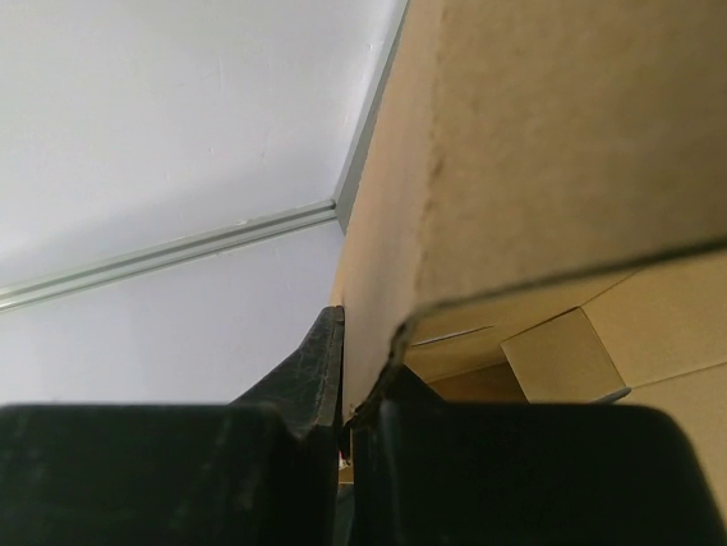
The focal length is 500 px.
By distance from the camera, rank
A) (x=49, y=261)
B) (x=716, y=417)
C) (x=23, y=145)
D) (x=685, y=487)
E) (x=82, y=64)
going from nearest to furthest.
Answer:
1. (x=685, y=487)
2. (x=716, y=417)
3. (x=82, y=64)
4. (x=23, y=145)
5. (x=49, y=261)

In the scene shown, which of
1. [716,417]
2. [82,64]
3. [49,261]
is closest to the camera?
[716,417]

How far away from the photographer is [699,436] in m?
0.265

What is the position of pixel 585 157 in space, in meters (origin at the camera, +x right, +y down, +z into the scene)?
(0.024, -0.012, 0.053)

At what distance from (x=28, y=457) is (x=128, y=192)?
25.31 inches

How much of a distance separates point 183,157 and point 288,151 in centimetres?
13.6

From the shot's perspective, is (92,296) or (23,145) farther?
(92,296)

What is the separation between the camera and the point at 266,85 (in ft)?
1.669

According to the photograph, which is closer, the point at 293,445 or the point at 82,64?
the point at 293,445

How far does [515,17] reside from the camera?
0.065 meters

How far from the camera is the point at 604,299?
0.974 ft

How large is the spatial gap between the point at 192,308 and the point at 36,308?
8.91 inches

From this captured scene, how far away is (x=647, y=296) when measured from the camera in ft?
0.886

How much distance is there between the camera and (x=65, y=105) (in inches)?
17.08

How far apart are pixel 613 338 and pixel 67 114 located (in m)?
0.480

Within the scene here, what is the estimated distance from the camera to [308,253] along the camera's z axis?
2.778 ft

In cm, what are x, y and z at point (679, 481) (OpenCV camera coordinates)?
(2.0, 1.3, 3.2)

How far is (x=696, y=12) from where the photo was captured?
0.175 ft

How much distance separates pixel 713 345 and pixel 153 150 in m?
0.530

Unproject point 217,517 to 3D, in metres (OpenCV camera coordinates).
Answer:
(-0.009, 0.015, 0.031)

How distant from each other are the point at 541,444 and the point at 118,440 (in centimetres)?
2.8

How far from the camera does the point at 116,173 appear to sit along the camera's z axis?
56.0 centimetres

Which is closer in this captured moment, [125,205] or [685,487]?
[685,487]
